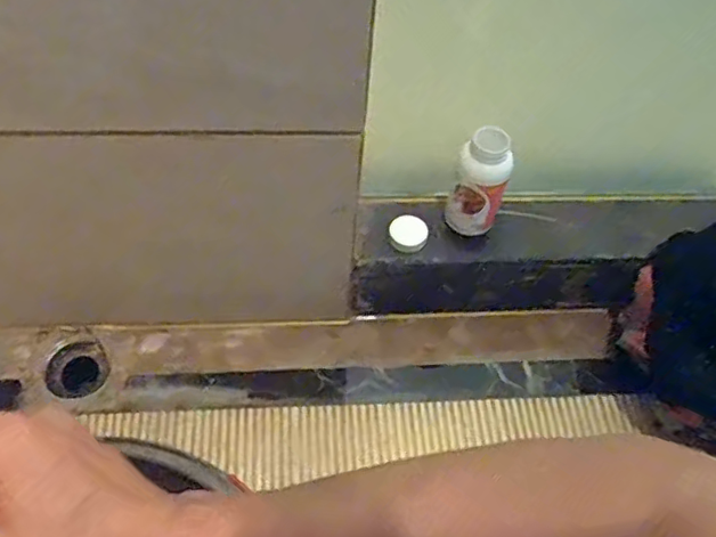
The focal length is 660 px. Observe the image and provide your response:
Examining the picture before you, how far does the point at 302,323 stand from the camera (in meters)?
0.702

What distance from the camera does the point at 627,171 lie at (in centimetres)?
75.9

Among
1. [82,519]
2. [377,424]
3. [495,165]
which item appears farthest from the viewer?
[377,424]

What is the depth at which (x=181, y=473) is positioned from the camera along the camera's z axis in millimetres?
441

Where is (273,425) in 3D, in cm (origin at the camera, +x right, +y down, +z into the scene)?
(-8.2, 15.2, 63.6)

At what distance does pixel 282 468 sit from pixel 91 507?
38.4 cm

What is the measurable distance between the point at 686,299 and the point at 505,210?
0.192m

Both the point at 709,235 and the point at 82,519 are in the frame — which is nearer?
the point at 82,519

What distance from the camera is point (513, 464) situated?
31.0 cm

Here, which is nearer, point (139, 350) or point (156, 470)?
point (156, 470)

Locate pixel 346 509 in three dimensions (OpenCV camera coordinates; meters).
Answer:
(-0.005, 0.105, 0.286)

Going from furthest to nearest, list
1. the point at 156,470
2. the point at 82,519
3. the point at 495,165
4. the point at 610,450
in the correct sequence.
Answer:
the point at 495,165
the point at 156,470
the point at 610,450
the point at 82,519

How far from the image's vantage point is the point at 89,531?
0.243 m

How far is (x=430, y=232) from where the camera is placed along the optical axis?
654 mm

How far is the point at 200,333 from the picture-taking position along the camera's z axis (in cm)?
70.1

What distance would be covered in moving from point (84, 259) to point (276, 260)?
19.8cm

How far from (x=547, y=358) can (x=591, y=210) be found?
161 mm

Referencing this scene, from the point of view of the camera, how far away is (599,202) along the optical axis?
687 mm

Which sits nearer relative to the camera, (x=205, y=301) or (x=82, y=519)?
(x=82, y=519)

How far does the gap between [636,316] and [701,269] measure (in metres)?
0.077

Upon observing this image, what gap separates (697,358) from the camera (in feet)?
2.169

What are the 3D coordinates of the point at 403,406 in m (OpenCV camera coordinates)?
(0.044, 0.136, 0.649)

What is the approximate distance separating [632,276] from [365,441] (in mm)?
307
